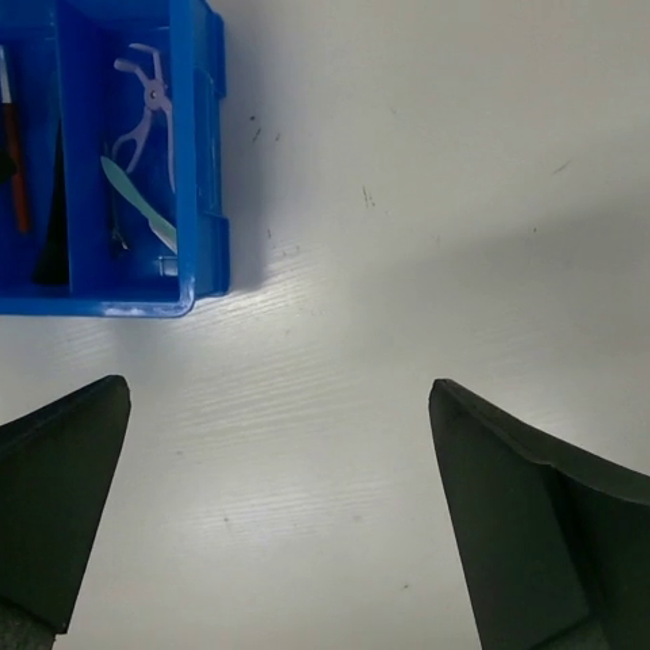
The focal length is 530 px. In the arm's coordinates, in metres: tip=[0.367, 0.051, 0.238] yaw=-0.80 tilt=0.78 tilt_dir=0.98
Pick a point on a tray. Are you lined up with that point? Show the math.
Tray: pixel (199, 148)
Spot straight below the gripper: (355, 314)
Gap right in the picture ≈ -0.078 m
Gap up in the picture ≈ 0.096 m
Picture right, in the arm's axes = (cos(yaw), sin(yaw)) = (cos(-0.80), sin(-0.80)) = (0.697, -0.717)
Picture up, in the arm's axes = (-sin(yaw), cos(yaw)) = (0.717, 0.697)
Move = gap right × picture right + gap up × picture up = -0.078 × (0.697, -0.717) + 0.096 × (0.717, 0.697) = (0.014, 0.123) m
New position = tip + move = (0.367, 0.051) + (0.014, 0.123) = (0.381, 0.174) m
Distance to move = √(0.014² + 0.123²) = 0.124 m
Lined up (within 0.02 m)? 0.124 ≥ 0.02, so no
